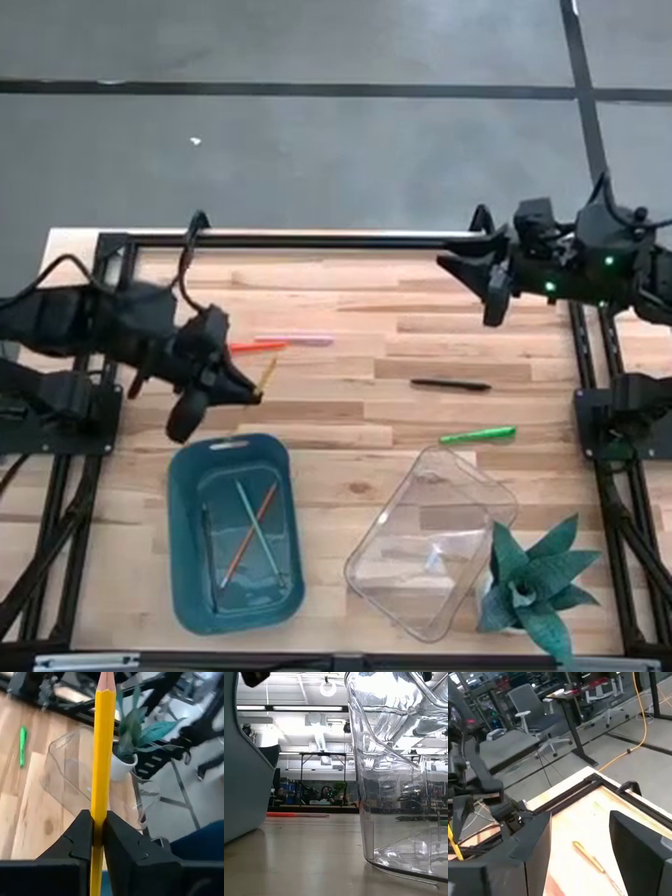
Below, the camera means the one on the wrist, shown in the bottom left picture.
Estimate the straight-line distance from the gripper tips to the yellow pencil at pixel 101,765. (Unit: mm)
37 mm.

